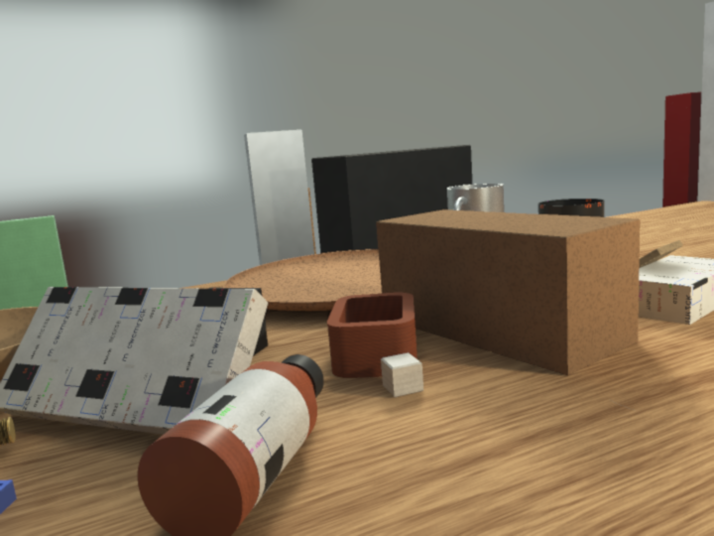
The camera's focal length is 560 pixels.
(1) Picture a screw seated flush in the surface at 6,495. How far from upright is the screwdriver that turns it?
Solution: 90°.
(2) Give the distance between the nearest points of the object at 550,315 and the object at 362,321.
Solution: 16 millimeters.
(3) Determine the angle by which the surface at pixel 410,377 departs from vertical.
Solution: 0°.
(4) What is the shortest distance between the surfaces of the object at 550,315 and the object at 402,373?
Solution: 77 millimeters.
